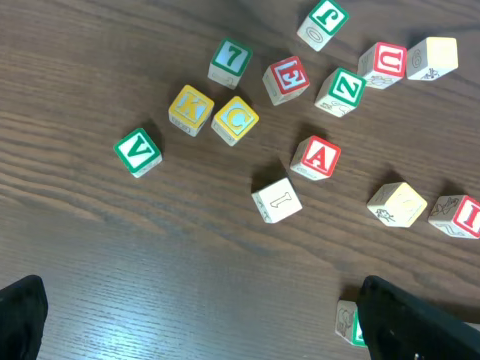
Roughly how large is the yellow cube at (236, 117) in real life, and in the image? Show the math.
Physical size ≈ 3.6 cm
Edge pixels: (219, 135), (248, 106)
Size in the image = √((248 − 219)² + (135 − 106)²) = 41 px
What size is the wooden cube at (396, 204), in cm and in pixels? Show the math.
Physical size ≈ 4.0 cm
Edge pixels: (380, 188), (413, 221)
Size in the image = √((413 − 380)² + (221 − 188)²) = 47 px
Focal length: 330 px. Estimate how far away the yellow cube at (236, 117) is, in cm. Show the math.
Distance from the camera = focal length × physical size / size in the image = 330 × 3.6 / 41 = 29.0 cm
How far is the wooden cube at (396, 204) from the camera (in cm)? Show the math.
Distance from the camera = focal length × physical size / size in the image = 330 × 4.0 / 47 = 28.1 cm
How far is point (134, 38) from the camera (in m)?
0.317
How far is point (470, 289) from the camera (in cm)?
31.2
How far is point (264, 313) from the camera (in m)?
0.297
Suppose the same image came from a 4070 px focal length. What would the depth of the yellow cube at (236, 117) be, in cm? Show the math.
Distance from the camera = focal length × physical size / size in the image = 4070 × 3.6 / 41 = 357.4 cm
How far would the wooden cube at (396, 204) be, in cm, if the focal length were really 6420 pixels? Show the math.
Distance from the camera = focal length × physical size / size in the image = 6420 × 4.0 / 47 = 546.4 cm
